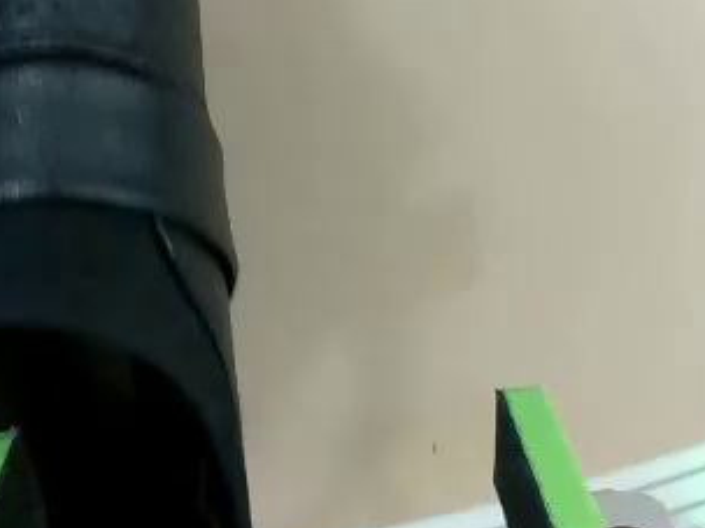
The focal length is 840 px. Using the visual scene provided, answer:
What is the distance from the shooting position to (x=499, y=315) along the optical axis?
253 millimetres

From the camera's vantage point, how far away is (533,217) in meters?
0.244

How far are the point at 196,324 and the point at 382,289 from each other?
11.4 centimetres

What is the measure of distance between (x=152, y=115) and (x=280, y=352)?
0.121m

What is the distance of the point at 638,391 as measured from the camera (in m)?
0.283

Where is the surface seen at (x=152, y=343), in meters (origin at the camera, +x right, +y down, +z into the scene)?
(-0.028, 0.012, 0.119)

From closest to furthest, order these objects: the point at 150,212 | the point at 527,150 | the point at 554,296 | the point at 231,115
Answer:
the point at 150,212 → the point at 231,115 → the point at 527,150 → the point at 554,296

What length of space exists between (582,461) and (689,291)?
2.73 inches

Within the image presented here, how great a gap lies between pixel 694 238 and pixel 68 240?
0.217 metres

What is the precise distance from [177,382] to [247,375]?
0.112 metres

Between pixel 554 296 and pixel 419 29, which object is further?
pixel 554 296

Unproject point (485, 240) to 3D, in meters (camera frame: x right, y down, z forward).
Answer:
(0.038, -0.006, 0.242)

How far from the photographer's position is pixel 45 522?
5.21 inches

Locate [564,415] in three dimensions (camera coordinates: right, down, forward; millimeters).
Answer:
(71, 51, 276)

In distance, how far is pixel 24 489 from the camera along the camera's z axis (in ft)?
0.418

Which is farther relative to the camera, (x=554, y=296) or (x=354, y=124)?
(x=554, y=296)

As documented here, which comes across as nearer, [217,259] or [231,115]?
[217,259]

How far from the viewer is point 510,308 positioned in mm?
254

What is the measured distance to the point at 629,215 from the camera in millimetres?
255

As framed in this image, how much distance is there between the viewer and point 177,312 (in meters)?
0.125

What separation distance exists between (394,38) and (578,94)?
0.059 m

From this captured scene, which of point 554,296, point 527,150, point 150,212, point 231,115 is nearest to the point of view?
point 150,212

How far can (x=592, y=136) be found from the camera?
241 millimetres
